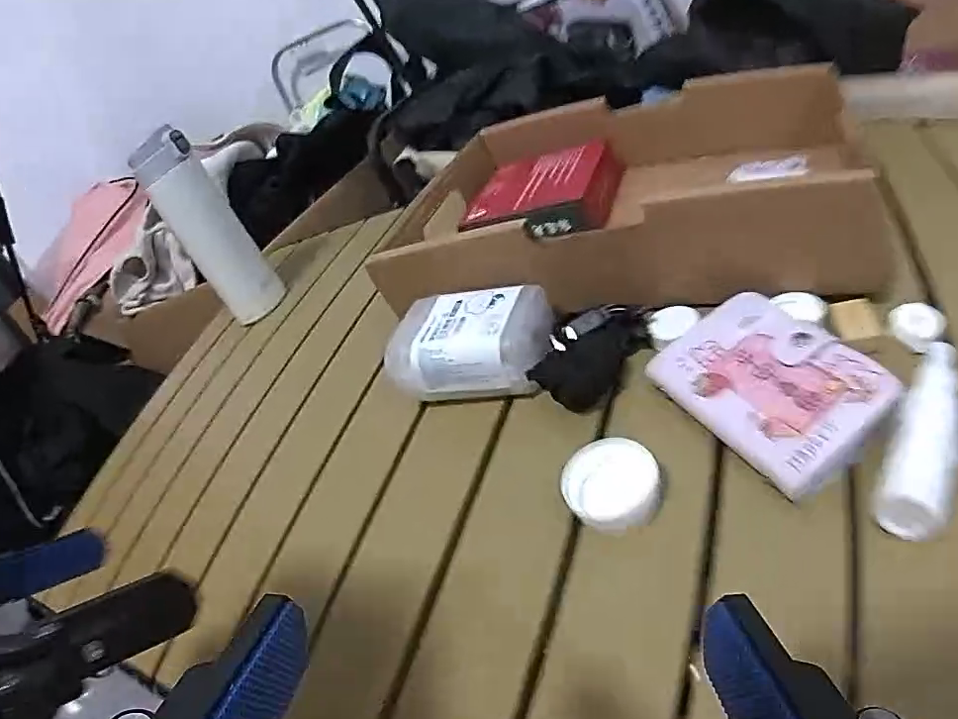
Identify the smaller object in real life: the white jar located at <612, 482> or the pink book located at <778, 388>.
The white jar
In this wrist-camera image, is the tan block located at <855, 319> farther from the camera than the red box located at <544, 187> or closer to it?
Closer
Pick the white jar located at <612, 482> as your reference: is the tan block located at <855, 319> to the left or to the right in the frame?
Right
